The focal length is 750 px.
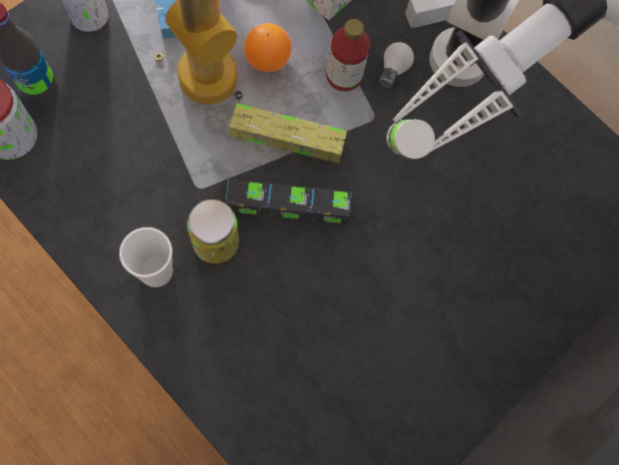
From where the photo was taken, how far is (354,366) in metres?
1.176

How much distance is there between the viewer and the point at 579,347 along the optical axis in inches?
45.34

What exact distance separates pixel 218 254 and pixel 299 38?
17.45 inches

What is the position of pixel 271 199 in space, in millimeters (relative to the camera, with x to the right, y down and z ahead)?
(-61, -54, 1211)

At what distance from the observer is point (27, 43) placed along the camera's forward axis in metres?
1.138

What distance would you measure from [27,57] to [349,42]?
499mm

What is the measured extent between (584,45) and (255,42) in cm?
60.7

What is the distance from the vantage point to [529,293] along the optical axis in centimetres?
122.9

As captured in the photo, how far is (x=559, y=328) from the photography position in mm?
1214

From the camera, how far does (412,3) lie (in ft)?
4.355

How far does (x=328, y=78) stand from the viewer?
1313mm

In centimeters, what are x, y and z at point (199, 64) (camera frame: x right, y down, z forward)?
(-17.0, -26.0, 115.8)

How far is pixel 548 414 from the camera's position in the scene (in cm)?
95.6

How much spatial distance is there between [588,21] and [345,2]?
59.8 centimetres

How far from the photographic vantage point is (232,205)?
1205 mm

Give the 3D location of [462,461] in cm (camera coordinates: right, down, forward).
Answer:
(23.3, 35.0, 114.2)
